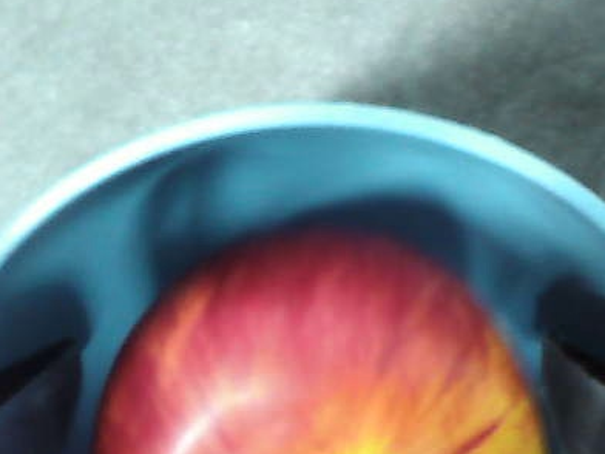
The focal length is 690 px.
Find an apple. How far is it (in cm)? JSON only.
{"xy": [320, 383], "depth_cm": 9.1}
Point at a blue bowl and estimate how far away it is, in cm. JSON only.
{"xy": [87, 257], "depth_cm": 12.1}
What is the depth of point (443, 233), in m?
0.140
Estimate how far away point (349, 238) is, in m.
0.104
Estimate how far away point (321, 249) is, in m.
0.101
